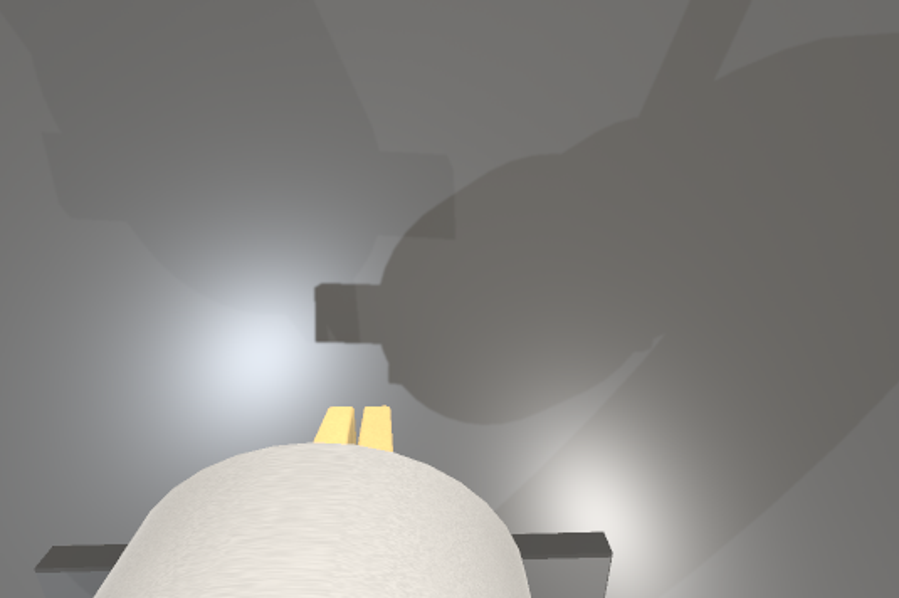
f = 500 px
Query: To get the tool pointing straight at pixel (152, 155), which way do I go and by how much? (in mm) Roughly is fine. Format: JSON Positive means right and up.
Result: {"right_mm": -63, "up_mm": 72}
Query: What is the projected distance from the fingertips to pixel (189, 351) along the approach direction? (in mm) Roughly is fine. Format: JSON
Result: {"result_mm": 35}
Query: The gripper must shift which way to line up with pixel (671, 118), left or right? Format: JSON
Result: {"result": "right"}
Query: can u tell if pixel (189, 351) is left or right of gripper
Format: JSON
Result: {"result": "left"}
